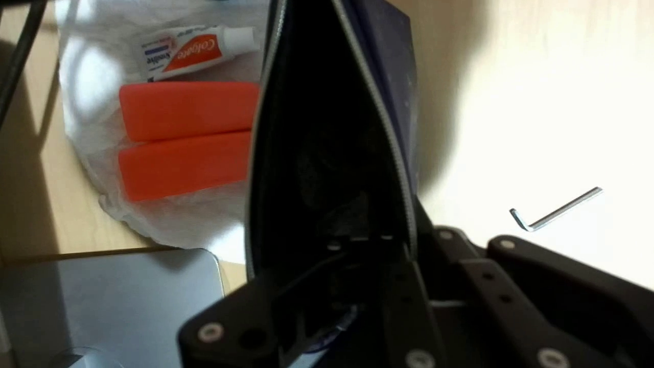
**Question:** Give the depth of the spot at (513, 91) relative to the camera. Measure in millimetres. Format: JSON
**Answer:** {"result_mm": 265}

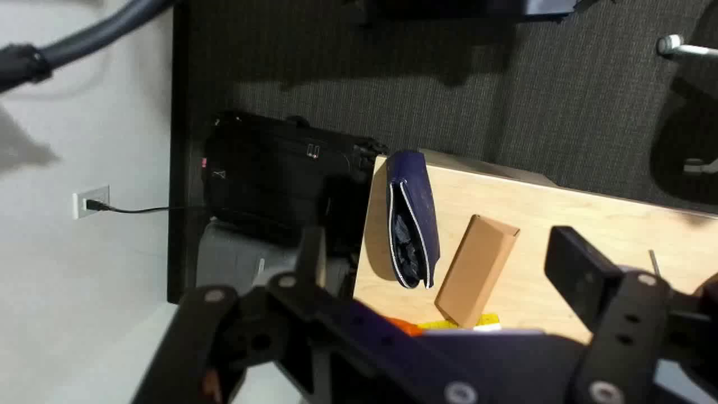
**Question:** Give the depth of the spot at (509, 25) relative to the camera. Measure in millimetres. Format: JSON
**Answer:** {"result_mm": 1221}

